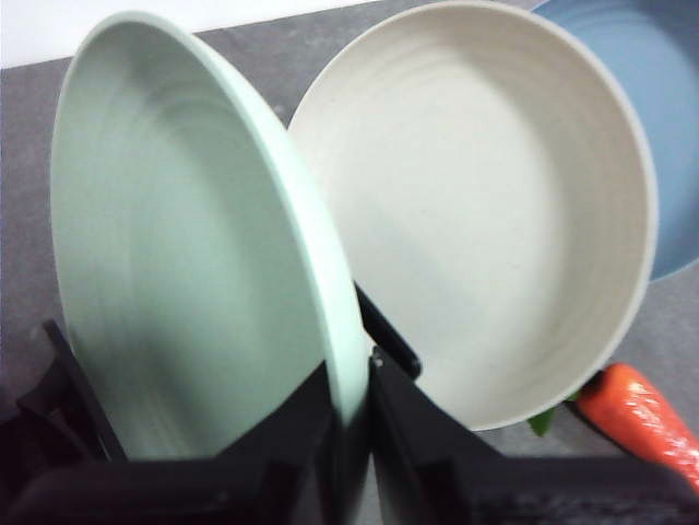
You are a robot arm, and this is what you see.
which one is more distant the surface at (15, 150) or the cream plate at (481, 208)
The surface at (15, 150) is further away.
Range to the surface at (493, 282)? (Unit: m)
It's about 0.235 metres away.
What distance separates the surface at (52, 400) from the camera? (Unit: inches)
It's about 9.5 inches away.
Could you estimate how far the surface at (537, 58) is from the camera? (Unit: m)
About 0.200 metres.
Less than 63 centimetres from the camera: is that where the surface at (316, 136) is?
Yep
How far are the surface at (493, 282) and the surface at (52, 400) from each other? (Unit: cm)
It's about 21.9 centimetres.
